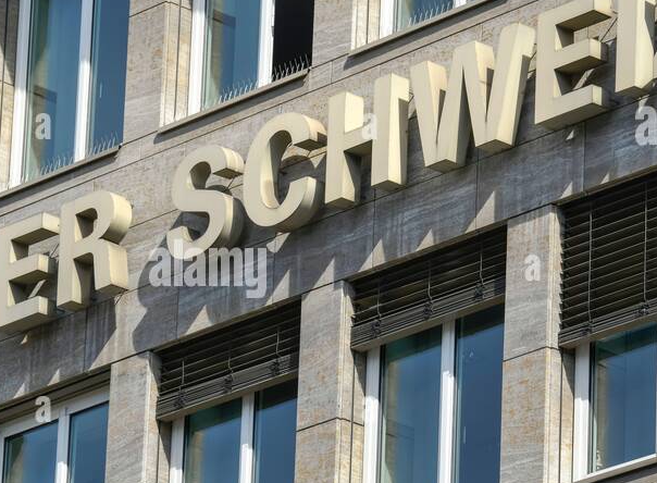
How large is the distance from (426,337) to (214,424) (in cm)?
268

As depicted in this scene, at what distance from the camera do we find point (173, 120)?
37.5 metres

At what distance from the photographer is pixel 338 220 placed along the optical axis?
35.5 meters

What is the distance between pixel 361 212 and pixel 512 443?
315 centimetres

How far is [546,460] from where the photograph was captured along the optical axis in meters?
32.9

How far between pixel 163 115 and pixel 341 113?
2.78 metres

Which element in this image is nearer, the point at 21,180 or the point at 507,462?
the point at 507,462

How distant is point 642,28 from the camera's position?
33.3 m

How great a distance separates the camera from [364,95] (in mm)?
35783

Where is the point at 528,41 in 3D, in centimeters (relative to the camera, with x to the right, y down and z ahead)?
(178, -178, 3424)

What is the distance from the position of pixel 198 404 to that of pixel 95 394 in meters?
1.57

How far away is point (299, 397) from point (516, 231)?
2782mm

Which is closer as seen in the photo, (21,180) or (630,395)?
(630,395)

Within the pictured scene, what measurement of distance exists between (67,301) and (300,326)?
2.85m

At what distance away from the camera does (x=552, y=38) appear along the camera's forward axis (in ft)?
111

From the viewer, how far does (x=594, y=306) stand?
33.4 metres

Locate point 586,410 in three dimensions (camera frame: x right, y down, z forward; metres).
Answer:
(2.25, 1.47, 33.31)

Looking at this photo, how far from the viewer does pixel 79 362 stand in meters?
37.4

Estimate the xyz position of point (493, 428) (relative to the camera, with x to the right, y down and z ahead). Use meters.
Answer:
(1.46, 1.66, 33.88)

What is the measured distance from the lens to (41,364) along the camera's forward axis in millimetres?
37724
